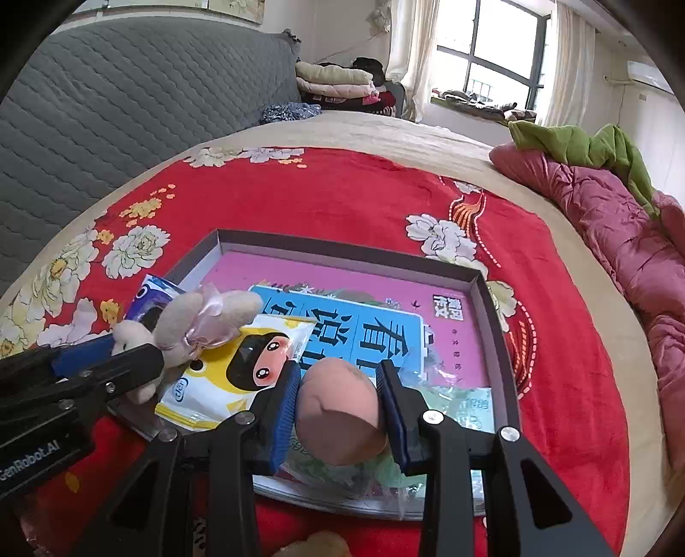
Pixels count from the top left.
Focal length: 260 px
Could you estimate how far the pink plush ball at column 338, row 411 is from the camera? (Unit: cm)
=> About 8.9 centimeters.
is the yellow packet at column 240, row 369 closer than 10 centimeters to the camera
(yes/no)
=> No.
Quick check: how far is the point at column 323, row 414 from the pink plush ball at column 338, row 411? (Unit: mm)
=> roughly 6 millimeters
